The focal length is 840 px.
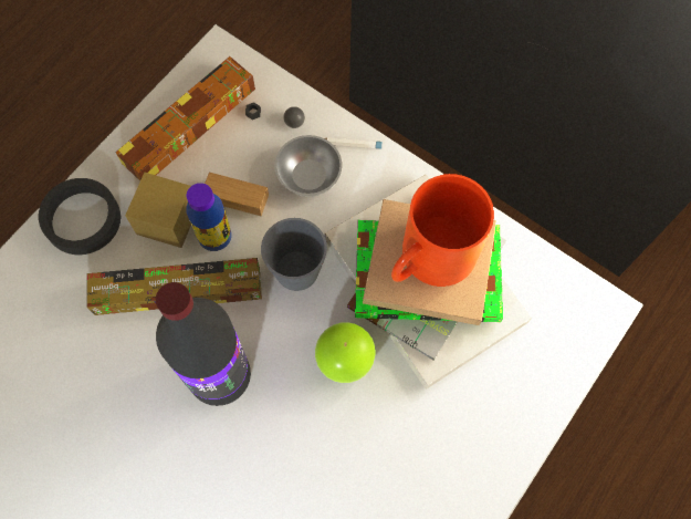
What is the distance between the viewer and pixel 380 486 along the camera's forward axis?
97.2 centimetres

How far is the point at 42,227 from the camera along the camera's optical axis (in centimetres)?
105.6

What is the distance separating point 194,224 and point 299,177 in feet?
0.565

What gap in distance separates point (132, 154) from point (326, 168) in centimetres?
25.0

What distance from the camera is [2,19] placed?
199.3cm

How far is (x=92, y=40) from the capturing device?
1975 mm

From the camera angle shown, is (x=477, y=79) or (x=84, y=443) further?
(x=477, y=79)

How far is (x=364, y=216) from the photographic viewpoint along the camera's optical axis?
106.4 cm

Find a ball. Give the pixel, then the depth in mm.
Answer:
[294,117], 1110 mm

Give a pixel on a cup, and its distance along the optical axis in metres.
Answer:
(294,252), 1.068 metres

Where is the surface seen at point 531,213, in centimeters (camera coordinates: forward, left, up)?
(180.1, -40.3, 10.1)

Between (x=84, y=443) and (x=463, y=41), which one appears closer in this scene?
(x=84, y=443)

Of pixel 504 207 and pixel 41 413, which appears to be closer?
pixel 41 413

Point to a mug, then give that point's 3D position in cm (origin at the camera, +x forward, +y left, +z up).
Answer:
(446, 225), at (100.6, -12.2, 4.1)

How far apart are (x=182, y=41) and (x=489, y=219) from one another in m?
1.288

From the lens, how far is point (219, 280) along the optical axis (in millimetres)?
1021

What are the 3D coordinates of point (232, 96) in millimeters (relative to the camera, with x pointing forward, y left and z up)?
(1120, 150, 216)

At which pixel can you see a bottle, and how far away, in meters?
(201, 345), 0.806 meters

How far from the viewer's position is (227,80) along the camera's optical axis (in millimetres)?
1119

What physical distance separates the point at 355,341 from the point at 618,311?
1.133ft

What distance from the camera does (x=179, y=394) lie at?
1.008 metres
